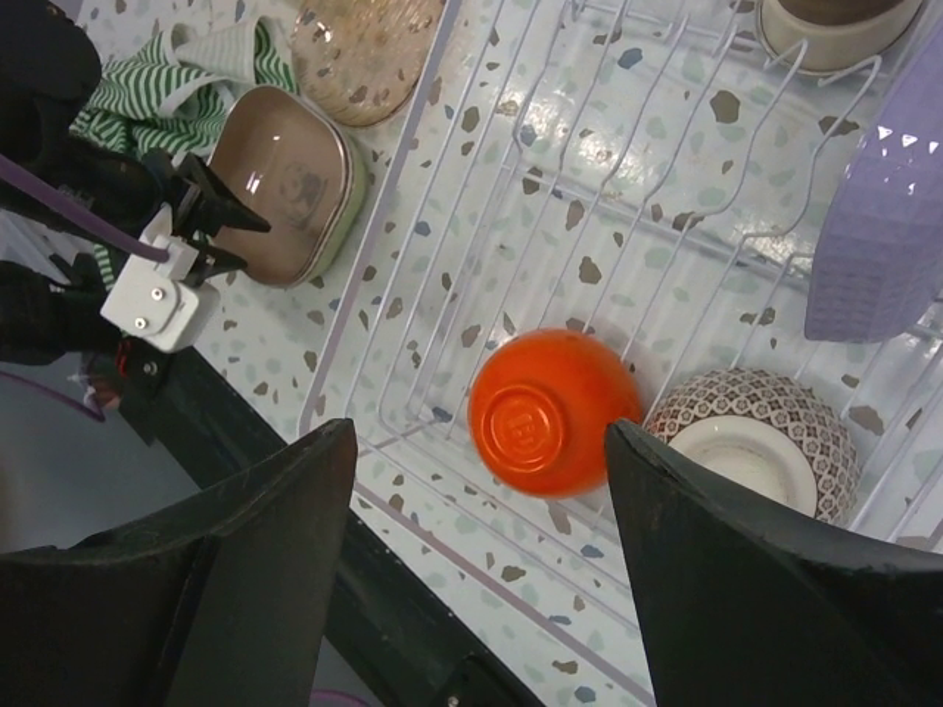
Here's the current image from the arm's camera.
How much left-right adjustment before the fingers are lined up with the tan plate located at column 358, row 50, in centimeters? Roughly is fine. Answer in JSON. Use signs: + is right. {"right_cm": -10}
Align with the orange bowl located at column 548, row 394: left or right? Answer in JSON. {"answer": "right"}
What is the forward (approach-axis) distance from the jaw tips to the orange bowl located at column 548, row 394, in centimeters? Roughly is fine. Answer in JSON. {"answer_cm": 11}
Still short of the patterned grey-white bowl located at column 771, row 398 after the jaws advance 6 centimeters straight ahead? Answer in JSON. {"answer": true}
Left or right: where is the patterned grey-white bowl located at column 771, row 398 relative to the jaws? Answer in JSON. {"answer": "right"}
